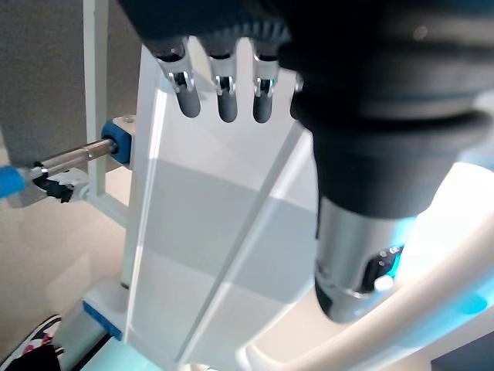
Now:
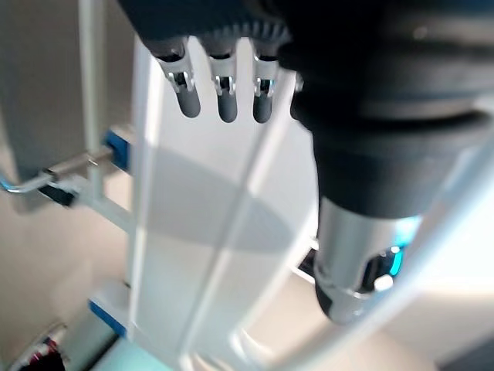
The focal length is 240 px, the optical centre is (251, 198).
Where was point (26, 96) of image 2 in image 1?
[24, 83]
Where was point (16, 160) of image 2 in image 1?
[12, 150]
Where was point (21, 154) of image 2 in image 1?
[17, 144]
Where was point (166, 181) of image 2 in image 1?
[170, 179]
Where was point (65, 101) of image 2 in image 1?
[65, 90]
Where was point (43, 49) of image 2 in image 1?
[43, 33]
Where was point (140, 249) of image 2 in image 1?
[139, 251]
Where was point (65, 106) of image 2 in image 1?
[64, 95]
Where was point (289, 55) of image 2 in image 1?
on the gripper
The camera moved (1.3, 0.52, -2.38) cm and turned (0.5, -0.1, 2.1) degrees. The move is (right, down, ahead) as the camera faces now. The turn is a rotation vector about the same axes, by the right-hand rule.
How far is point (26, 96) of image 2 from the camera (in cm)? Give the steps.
Match in image 1: (24, 83)
Lens distortion: small
Without the rotation = (24, 83) rotated by (-0.5, 0.1, -2.1) degrees = (22, 94)
Shift in x = 22 - 26 = -4 px, too small to triangulate
Depth by eye ≈ 48.7 cm
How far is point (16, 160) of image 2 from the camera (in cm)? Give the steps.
Match in image 1: (12, 150)
Lens distortion: small
Without the rotation = (12, 150) rotated by (-0.5, 0.1, -2.1) degrees = (12, 161)
Shift in x = 12 - 16 = -4 px, too small to triangulate
Depth by eye ≈ 52.2 cm
